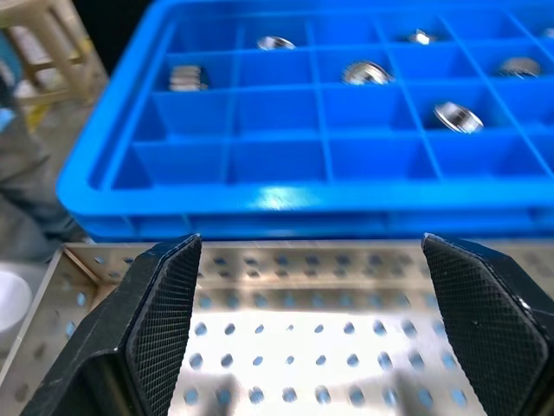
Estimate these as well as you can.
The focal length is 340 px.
nearest to cam (the blue tray @ (260, 198)|the spot at (294, 19)): the blue tray @ (260, 198)
farther item, the spot at (456, 131) vs the spot at (272, 230): the spot at (456, 131)
the spot at (116, 110) or the spot at (227, 214) in front: the spot at (227, 214)
the spot at (116, 110) ↔ the blue tray @ (260, 198) distance: 11 cm
the spot at (458, 24)–the spot at (272, 230) distance: 25 cm
the spot at (456, 131) to the spot at (227, 214) straight line: 15 cm
the spot at (458, 24) range from camera: 27 cm
